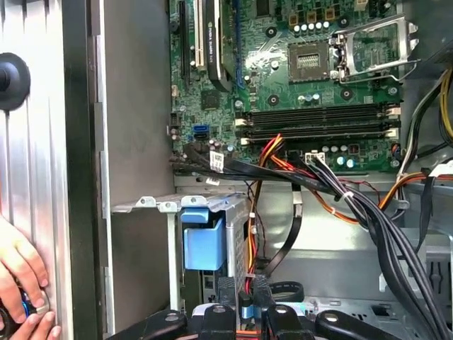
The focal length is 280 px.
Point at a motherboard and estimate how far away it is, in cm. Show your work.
Location: (263, 69)
Edges: (171, 86), (400, 86)
Apparent size = 400 - 171 = 229 px
True size: about 24.3 cm
Distance from the camera = focal length * true size / apparent size = 280 * 24.3 / 229 = 29.7 cm
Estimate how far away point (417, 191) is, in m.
0.234
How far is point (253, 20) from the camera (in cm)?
30.9
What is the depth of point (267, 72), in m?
0.306
